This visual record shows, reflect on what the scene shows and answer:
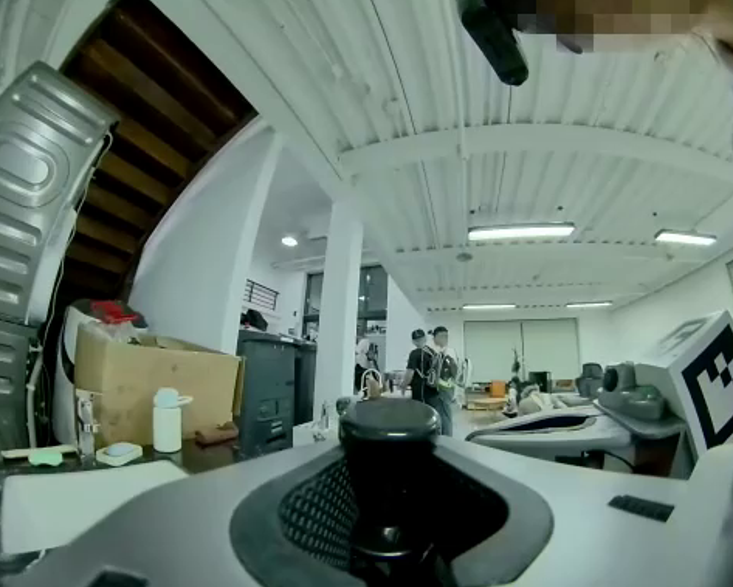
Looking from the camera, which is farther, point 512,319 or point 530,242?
point 512,319

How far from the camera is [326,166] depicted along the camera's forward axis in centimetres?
180.1

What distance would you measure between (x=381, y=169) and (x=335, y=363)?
1.802 metres

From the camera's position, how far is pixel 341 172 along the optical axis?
1934 millimetres

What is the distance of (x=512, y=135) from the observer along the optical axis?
1419 mm

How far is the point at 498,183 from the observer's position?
204.9 cm

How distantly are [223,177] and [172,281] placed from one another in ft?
2.777

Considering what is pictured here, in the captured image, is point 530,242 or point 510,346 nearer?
point 530,242

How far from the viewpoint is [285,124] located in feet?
4.662

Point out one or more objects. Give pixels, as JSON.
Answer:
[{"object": "cardboard box", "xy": [141, 383]}]

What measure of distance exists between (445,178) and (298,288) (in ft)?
18.837

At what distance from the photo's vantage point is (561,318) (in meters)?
4.245

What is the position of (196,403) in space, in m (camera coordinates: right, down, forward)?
(-0.617, 0.372, 0.680)

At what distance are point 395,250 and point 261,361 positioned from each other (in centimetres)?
269.4

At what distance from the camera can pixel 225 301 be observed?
3.611 ft

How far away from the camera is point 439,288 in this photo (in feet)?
15.189

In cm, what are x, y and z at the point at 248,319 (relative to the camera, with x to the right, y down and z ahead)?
(-87.8, 18.0, 164.5)

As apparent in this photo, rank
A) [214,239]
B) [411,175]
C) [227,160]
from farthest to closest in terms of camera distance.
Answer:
1. [411,175]
2. [227,160]
3. [214,239]
